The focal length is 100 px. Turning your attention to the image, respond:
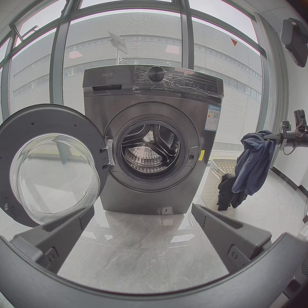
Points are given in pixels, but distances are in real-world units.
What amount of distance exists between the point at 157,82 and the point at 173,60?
3.131 ft

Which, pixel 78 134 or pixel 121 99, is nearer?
pixel 78 134

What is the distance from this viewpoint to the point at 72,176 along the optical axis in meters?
0.26

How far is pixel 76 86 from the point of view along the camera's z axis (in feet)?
2.82

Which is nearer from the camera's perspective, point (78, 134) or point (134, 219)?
point (78, 134)

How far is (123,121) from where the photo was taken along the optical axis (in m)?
0.40

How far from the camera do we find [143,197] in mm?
573

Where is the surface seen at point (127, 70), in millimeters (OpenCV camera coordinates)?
(-89, -310, 310)

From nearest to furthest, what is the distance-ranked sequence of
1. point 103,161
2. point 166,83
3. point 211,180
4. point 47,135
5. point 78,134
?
point 47,135 < point 78,134 < point 166,83 < point 103,161 < point 211,180

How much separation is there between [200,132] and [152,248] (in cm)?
64.8

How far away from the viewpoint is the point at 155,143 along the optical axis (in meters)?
0.74

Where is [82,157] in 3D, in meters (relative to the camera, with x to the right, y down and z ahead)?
(-0.214, 0.011, 0.270)

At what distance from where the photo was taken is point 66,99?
0.89 metres

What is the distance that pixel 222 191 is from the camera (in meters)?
0.59

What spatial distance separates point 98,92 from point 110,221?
2.394 feet

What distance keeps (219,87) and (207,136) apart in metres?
0.22

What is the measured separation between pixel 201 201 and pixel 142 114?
83.8 cm

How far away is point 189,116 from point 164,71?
0.646 feet

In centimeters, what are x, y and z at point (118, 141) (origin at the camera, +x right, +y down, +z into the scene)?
(-15.2, -5.6, 42.8)

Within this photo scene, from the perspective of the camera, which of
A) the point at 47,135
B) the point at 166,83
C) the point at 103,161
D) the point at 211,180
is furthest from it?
the point at 211,180

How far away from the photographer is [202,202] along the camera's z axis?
0.80 metres

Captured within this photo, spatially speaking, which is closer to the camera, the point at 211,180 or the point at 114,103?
the point at 114,103

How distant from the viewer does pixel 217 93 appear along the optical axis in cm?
36.0
